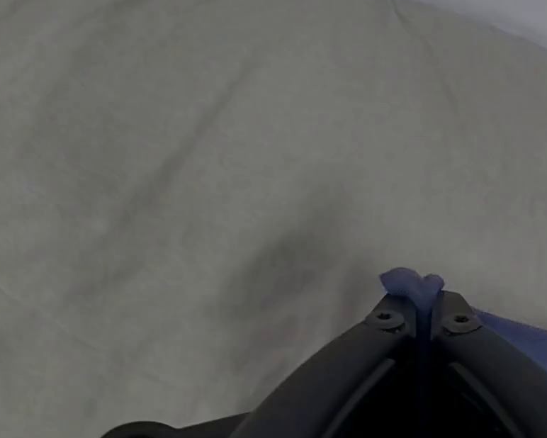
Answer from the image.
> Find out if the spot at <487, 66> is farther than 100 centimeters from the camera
Nope.
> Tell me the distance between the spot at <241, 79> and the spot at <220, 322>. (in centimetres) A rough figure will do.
Roughly 33 centimeters in a straight line.
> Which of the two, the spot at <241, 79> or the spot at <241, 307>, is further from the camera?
That would be the spot at <241, 79>.
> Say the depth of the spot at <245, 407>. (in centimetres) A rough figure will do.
Looks like 32 centimeters.
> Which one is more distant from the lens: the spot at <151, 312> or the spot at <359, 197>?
The more distant is the spot at <359, 197>.
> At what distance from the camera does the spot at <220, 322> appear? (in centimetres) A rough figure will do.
Roughly 36 centimeters from the viewpoint.
